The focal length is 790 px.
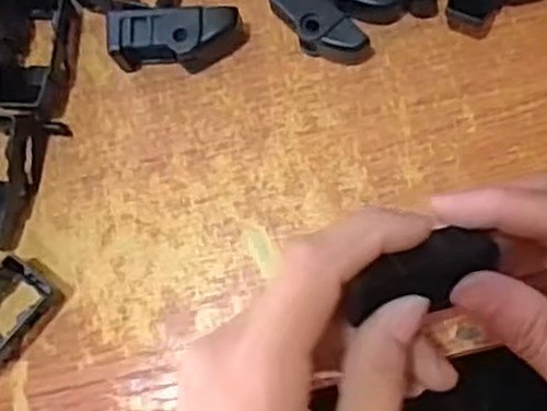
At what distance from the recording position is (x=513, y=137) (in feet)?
0.993

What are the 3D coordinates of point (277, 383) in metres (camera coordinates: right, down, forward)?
(0.001, 0.045, 0.202)

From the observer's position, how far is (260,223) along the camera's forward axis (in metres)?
0.307

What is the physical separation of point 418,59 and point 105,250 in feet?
0.473

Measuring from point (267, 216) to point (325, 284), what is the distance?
0.334 ft

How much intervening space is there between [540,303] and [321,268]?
7.3 centimetres

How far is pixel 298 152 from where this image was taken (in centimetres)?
31.0

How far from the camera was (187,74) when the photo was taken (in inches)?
12.60

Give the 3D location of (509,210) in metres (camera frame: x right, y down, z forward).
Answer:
(0.072, 0.002, 0.236)

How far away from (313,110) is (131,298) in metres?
0.101

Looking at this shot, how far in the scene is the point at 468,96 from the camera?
0.308m

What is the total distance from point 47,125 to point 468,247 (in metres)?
0.174

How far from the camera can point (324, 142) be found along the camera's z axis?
310mm

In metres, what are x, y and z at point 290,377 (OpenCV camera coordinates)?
(0.004, 0.044, 0.204)

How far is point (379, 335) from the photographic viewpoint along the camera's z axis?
0.749 ft

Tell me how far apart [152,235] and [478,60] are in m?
0.146

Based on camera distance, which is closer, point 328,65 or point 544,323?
point 544,323

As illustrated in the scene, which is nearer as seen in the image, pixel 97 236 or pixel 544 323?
pixel 544 323

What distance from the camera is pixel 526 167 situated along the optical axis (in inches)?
11.77

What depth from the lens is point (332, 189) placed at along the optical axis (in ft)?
1.008

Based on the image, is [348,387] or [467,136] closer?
[348,387]
